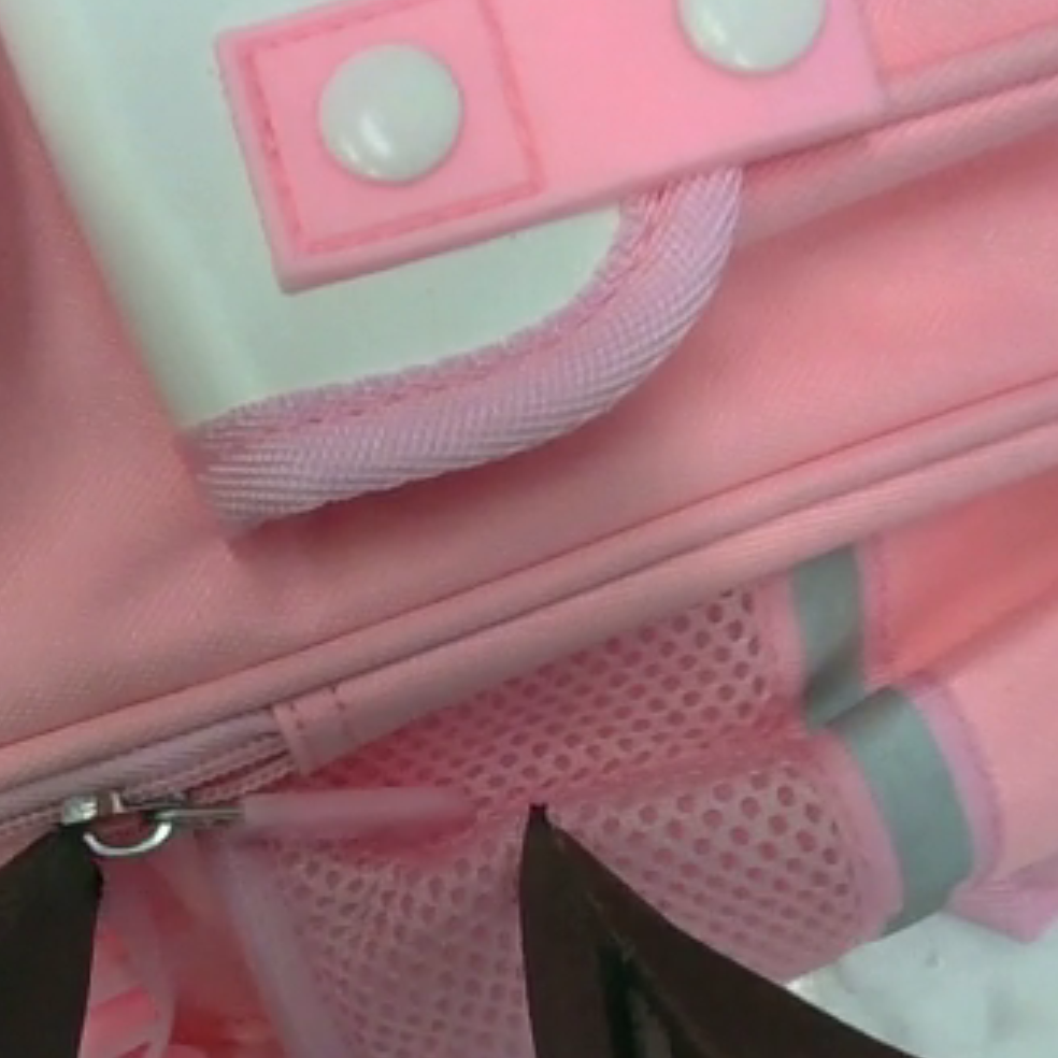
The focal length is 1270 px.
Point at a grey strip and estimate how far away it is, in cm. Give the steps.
Position in the image: (882, 730)
Endpoints: (876, 696), (941, 908)
Size in pixels = sqrt((941 - 876)^2 + (908 - 696)^2) = 222 px
Actual size ≈ 2.6 cm
Depth = focal length * actual size / size in pixels = 1270 * 2.6 / 222 = 14.9 cm
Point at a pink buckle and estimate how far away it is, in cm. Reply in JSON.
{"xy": [559, 72], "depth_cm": 11.6}
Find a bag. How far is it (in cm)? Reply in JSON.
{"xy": [330, 395], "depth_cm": 11.8}
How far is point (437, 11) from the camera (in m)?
0.115
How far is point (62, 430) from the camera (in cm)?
13.2
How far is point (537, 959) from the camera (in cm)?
13.7
